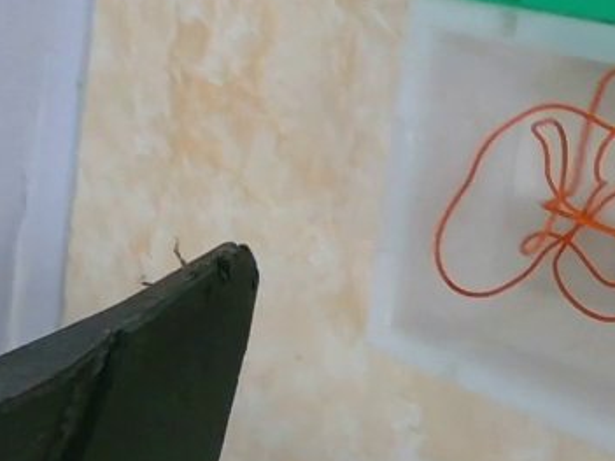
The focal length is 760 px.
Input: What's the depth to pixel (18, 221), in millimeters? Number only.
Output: 527
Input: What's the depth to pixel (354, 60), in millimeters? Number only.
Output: 343
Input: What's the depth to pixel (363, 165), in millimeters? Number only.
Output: 351
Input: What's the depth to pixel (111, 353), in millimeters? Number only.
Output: 101
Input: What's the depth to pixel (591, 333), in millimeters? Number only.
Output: 286
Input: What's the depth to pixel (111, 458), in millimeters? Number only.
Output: 102
